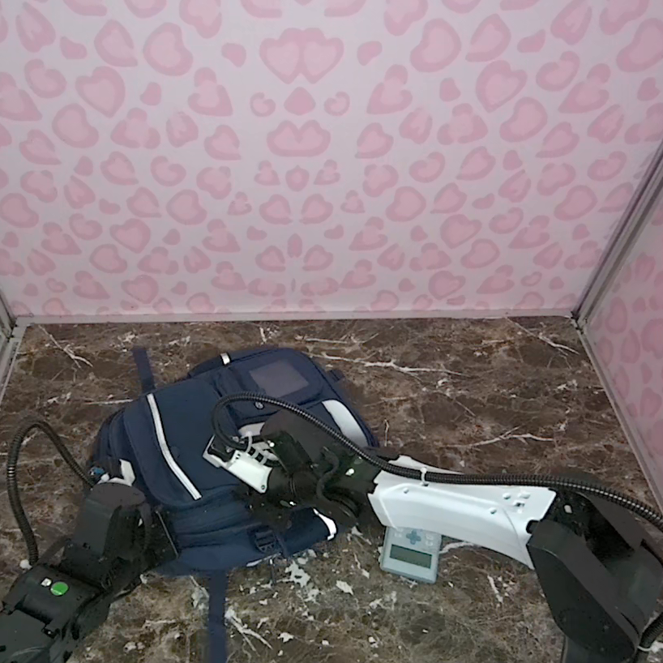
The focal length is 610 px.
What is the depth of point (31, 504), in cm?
97.5
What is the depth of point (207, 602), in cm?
87.5
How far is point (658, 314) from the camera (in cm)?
106.0
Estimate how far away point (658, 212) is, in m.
1.04
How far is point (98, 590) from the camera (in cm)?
59.7
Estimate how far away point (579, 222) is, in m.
1.11
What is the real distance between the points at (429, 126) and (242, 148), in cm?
30.2
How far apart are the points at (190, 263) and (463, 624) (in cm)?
77.5
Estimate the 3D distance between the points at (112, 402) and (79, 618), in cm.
56.9
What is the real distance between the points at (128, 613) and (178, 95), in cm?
77.2
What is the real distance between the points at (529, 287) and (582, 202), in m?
0.20
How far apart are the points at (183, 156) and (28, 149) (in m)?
0.25
